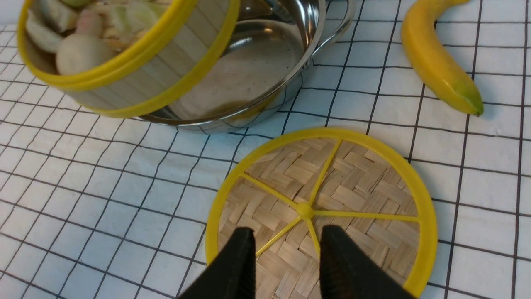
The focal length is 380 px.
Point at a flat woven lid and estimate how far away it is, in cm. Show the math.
Location: (357, 187)
Edge pixels: (209, 213), (434, 213)
Apparent size = 434 - 209 = 225 px
True size ≈ 21.9 cm
Depth = focal length × true size / apparent size = 380 × 21.9 / 225 = 37.0 cm
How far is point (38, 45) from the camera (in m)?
0.367
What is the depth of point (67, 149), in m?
0.535
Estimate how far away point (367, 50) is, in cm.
46.5
